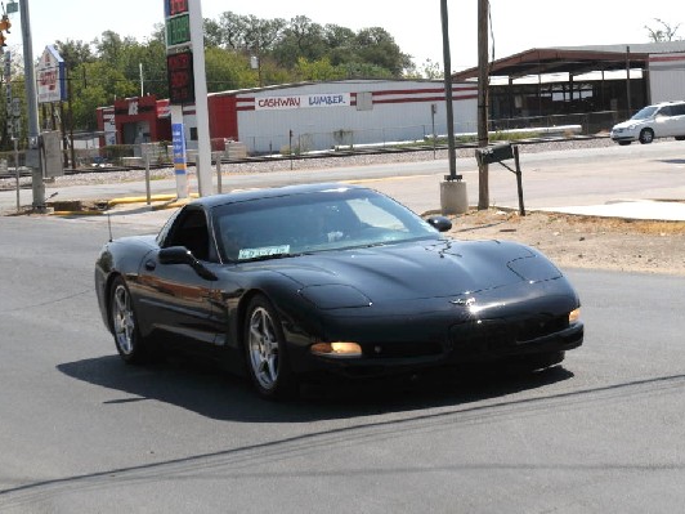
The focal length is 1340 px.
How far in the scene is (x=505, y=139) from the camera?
69164mm

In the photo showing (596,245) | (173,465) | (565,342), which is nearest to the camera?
(173,465)

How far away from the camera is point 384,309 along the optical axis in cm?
751

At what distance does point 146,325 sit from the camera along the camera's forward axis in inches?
383

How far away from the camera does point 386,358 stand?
7.49m

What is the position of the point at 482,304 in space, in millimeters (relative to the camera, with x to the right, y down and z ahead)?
(795, 271, 7597)

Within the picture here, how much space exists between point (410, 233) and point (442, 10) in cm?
1636

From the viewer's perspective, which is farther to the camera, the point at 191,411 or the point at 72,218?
the point at 72,218

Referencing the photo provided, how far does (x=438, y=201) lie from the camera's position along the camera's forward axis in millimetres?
29448

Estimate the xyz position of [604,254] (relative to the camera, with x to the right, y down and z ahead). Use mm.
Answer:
(3325, -33, 16919)

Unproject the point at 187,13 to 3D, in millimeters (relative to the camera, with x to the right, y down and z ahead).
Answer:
(-3989, -6256, 34388)

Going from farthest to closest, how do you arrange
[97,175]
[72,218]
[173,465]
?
1. [97,175]
2. [72,218]
3. [173,465]

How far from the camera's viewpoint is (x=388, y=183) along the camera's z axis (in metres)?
38.0

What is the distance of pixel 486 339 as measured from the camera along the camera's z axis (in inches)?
298

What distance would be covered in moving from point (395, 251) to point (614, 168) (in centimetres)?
2942

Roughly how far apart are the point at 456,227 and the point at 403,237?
45.7ft

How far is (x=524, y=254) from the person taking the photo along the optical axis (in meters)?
8.40

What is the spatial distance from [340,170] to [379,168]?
143cm

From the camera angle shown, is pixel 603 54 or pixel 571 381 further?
pixel 603 54

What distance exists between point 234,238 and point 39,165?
27.9 meters

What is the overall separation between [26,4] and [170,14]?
4.57 metres

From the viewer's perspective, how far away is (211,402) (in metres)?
8.34

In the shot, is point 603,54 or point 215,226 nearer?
point 215,226
